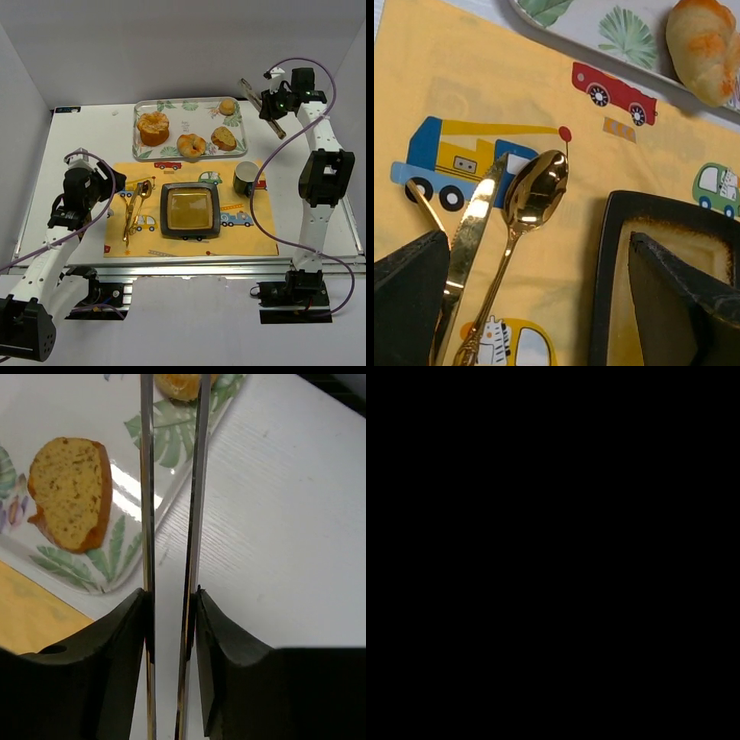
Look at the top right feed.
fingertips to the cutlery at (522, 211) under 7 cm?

nope

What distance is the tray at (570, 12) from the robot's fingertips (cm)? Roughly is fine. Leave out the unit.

27

